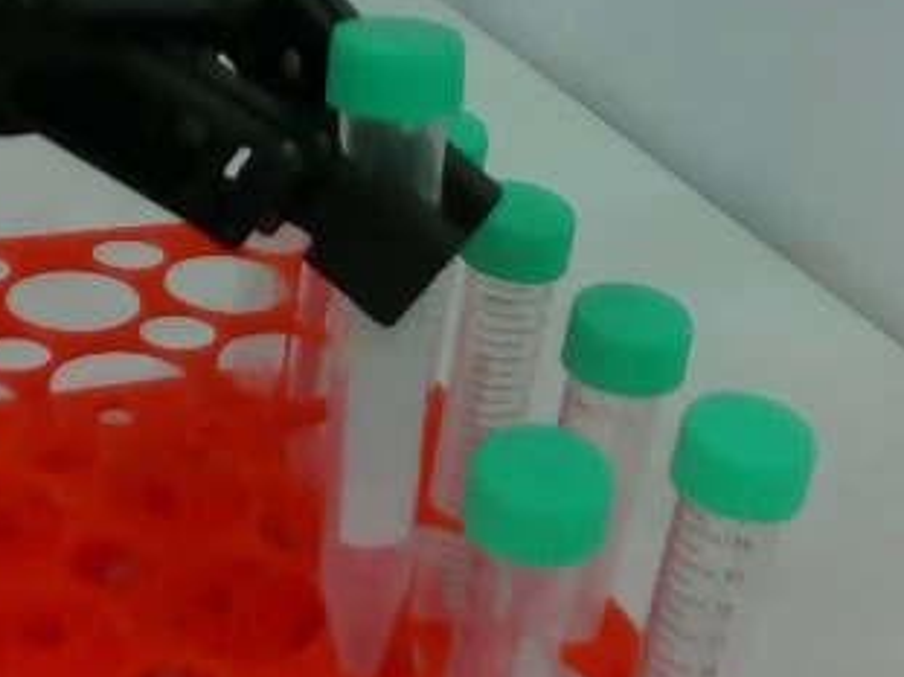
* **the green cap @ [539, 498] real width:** 19 millimetres
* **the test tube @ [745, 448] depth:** 252 millimetres
